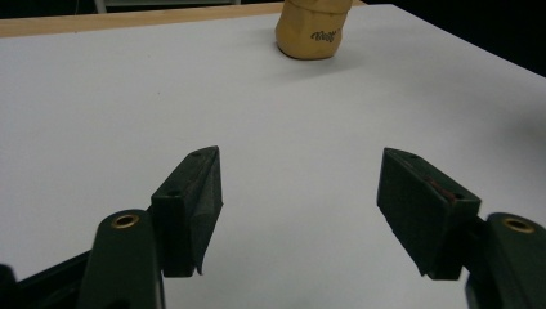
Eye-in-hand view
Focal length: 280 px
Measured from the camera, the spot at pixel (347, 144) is 25.7 centimetres away.
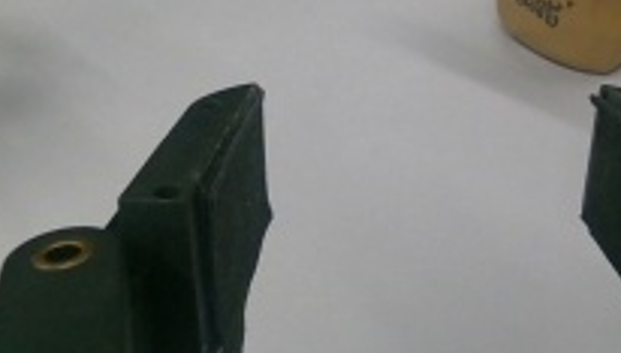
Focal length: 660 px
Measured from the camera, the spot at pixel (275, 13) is 39.3 centimetres away.
